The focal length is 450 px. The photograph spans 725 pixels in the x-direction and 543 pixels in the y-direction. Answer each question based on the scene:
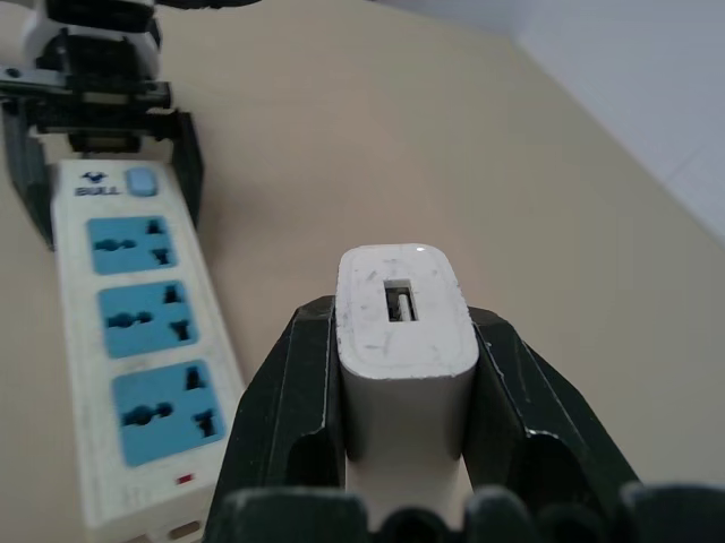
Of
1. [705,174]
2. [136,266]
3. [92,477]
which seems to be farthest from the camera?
[705,174]

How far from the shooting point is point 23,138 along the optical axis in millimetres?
198

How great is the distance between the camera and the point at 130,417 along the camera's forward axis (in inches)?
6.20

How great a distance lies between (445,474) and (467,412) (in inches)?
0.64

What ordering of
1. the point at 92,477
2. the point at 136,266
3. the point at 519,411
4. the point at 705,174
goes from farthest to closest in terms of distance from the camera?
the point at 705,174 → the point at 136,266 → the point at 92,477 → the point at 519,411

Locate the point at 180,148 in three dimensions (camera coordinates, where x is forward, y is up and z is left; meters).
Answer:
(0.240, 0.066, 0.095)

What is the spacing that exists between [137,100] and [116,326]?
0.392 ft

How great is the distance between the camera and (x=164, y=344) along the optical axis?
0.586ft

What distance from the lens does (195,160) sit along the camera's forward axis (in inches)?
9.34

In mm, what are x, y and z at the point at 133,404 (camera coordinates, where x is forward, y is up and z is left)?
(159, -48, 80)

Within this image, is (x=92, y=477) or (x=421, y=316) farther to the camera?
(x=92, y=477)

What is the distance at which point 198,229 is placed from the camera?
0.256 meters

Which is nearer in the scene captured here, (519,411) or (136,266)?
(519,411)

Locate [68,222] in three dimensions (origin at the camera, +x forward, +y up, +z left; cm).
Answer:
(19.6, 2.2, 12.7)

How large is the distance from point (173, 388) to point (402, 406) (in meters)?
0.127

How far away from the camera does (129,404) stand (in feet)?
0.521

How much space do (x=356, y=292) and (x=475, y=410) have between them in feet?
0.091

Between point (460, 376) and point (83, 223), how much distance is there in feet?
0.636

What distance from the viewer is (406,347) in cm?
6.9

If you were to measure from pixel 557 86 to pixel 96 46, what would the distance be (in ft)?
2.164

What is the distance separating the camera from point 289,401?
6.1cm

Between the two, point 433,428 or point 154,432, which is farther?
point 154,432

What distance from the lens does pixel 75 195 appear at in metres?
0.205
